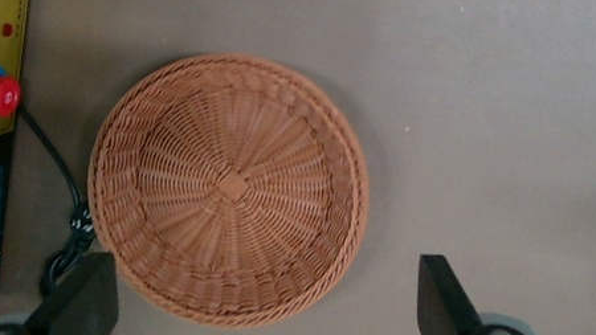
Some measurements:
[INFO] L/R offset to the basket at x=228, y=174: 7 centimeters to the left
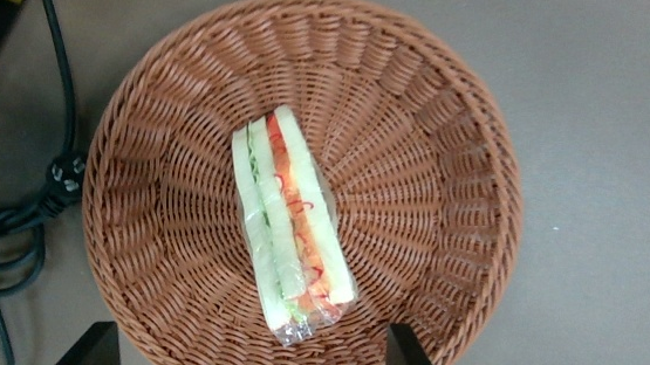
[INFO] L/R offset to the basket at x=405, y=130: 10 centimeters to the right
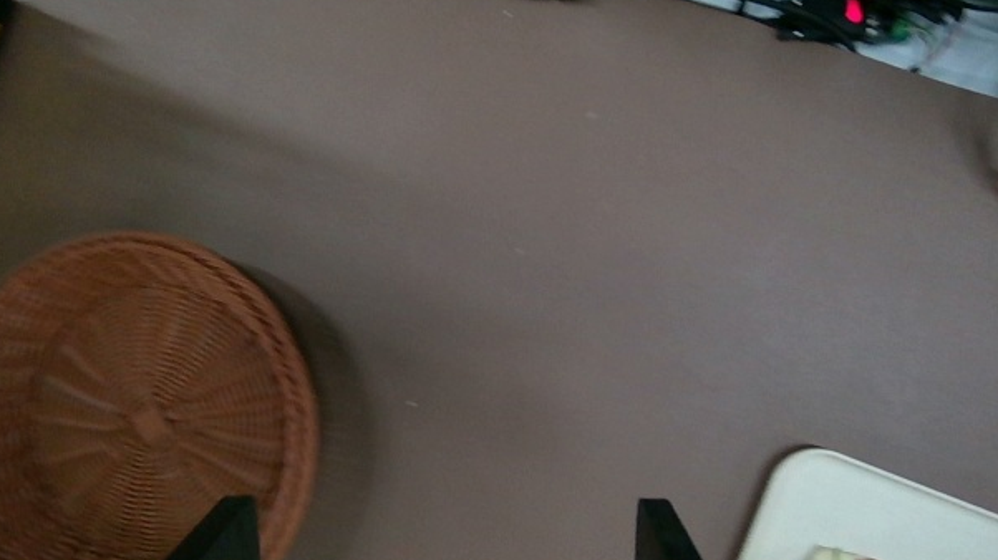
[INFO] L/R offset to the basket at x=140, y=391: 27 centimeters to the left
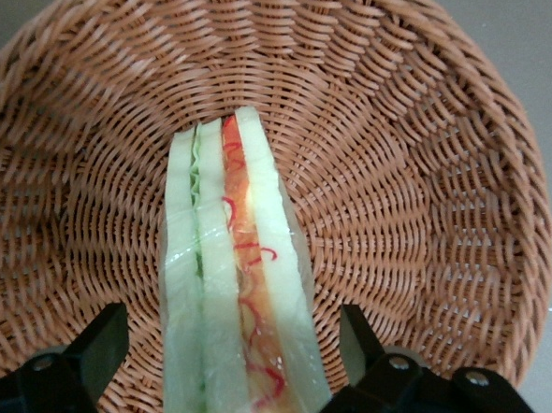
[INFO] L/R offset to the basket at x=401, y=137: 9 centimeters to the right
